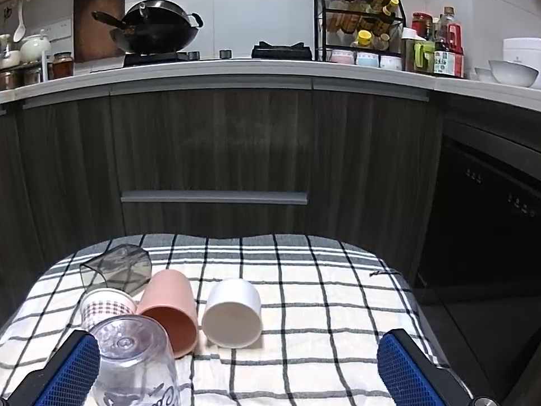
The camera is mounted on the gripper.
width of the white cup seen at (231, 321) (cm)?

6.4cm

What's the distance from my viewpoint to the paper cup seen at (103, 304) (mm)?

360mm

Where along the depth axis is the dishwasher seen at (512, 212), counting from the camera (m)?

0.567m

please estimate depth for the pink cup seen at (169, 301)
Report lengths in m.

0.361m

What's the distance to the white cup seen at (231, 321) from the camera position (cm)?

37.9cm

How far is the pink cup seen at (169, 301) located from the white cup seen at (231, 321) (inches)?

2.9in

